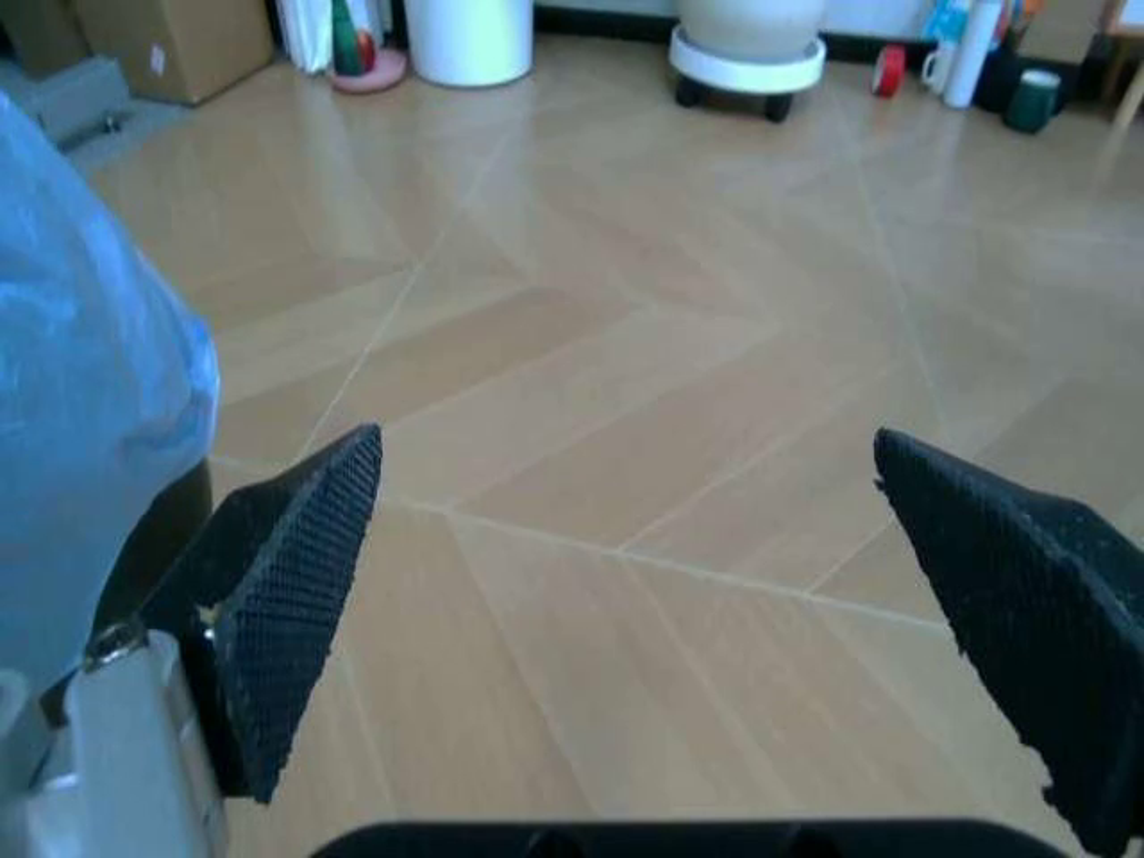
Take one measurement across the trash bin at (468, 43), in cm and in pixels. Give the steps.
Real size ≈ 32.9 cm
Edges: (410, 43), (531, 43)
Size in the image = 531 − 410 = 121 px
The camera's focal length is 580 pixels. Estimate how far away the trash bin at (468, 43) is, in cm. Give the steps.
Depth = focal length × real size ÷ size in the image = 580 × 32.9 ÷ 121 = 157.7 cm
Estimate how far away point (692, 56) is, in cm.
142.2
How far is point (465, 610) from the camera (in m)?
0.59
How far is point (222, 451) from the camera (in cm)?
70.7
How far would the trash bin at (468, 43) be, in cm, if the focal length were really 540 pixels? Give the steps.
Depth = focal length × real size ÷ size in the image = 540 × 32.9 ÷ 121 = 146.8 cm
